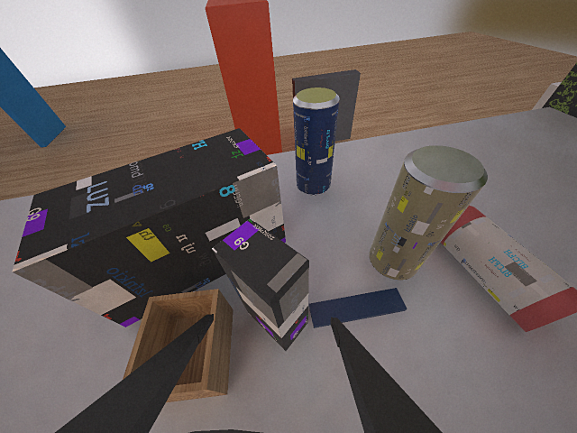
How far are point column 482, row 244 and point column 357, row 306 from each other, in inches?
5.3 inches.
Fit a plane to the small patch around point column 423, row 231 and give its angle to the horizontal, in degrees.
90 deg.
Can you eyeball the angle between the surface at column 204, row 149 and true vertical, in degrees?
90 deg.
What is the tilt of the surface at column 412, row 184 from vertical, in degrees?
0 deg.
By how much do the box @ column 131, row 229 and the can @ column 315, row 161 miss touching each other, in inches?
2.6 inches.
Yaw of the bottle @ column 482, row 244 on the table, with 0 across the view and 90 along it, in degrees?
73 deg.
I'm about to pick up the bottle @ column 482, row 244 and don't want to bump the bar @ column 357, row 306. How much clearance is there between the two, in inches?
2.9 inches.
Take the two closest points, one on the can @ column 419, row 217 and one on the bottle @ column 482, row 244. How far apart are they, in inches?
1.1 inches.
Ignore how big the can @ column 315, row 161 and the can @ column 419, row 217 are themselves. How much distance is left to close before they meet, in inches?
4.2 inches.
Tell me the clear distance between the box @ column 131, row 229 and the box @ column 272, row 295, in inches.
1.8 inches.
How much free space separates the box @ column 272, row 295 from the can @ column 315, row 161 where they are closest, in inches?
6.0 inches.
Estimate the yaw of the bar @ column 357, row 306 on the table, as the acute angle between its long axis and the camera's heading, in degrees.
85 deg.
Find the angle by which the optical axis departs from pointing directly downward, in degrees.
42 deg.
